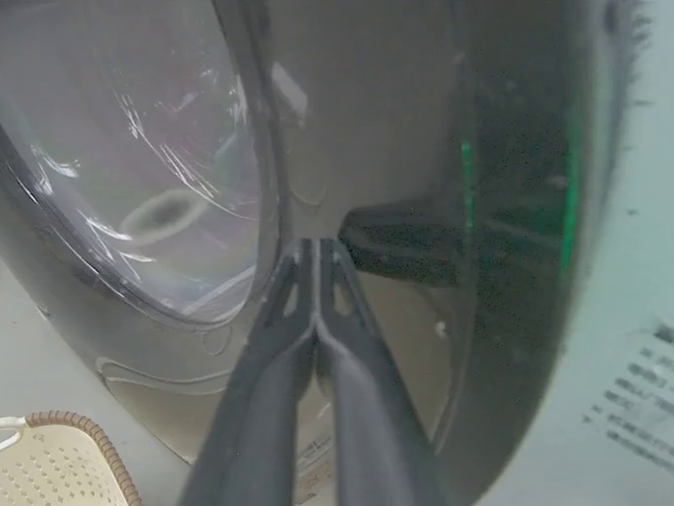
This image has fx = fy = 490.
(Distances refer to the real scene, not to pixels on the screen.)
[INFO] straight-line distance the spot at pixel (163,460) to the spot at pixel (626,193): 0.581 metres
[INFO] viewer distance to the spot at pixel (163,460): 0.556 metres
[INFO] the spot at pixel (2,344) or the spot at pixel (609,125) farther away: the spot at pixel (2,344)
